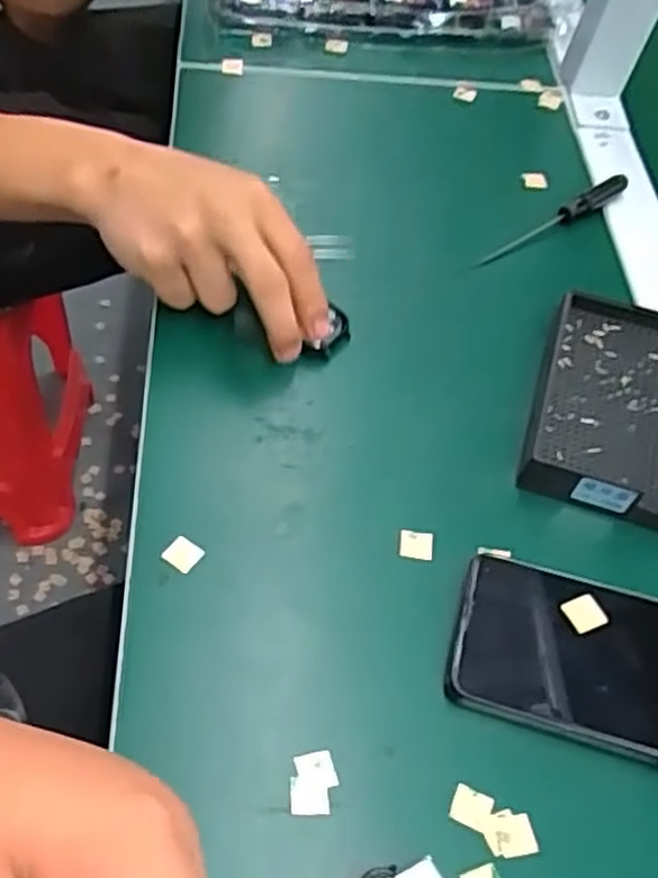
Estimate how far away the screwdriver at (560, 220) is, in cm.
53.9
